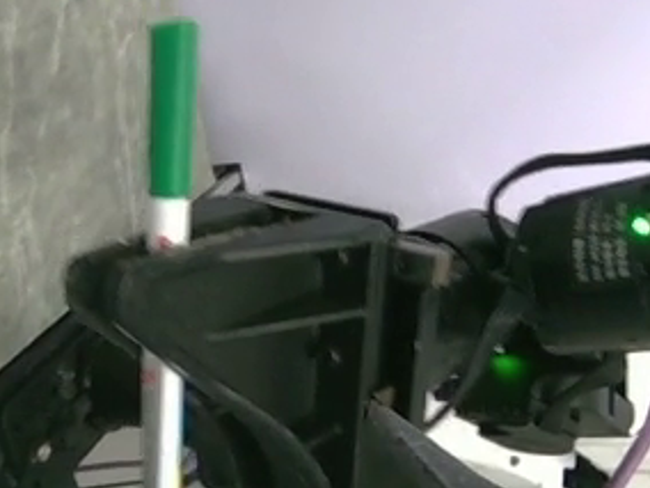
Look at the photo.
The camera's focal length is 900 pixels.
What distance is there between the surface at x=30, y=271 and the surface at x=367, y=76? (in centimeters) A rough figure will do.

about 34 cm

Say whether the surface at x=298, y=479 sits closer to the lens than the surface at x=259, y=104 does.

yes

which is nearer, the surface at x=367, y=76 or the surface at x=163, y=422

the surface at x=163, y=422

